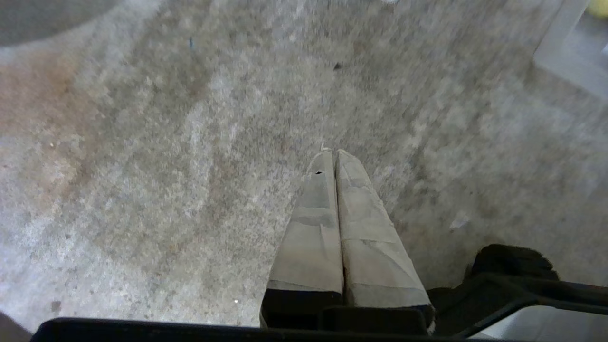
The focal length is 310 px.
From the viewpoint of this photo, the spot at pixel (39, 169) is 55.0 centimetres away.
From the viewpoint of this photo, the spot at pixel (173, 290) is 56.9 centimetres away.
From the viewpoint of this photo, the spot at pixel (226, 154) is 54.2 centimetres away.
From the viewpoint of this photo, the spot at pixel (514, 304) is 31.3 centimetres away.
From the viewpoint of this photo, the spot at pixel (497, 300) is 32.8 centimetres away.
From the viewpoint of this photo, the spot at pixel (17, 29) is 52.6 centimetres away.
